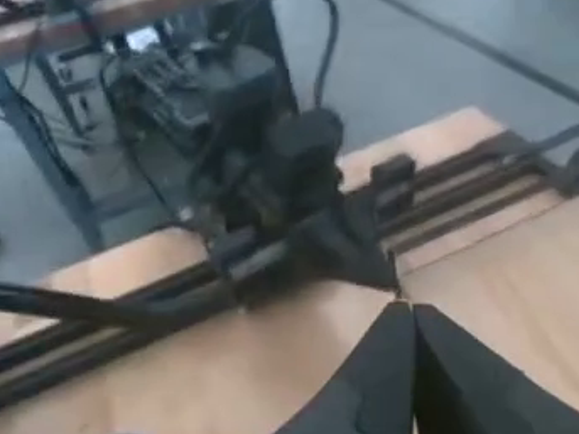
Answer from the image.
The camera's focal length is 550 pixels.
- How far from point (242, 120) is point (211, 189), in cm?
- Approximately 8.3 cm.
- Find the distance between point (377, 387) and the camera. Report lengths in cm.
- Approximately 6.8 cm.
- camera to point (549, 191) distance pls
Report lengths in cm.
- Maybe 59.6 cm.
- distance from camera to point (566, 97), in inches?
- Somewhere near 89.6 in.
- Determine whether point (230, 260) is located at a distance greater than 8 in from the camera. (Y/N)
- Y
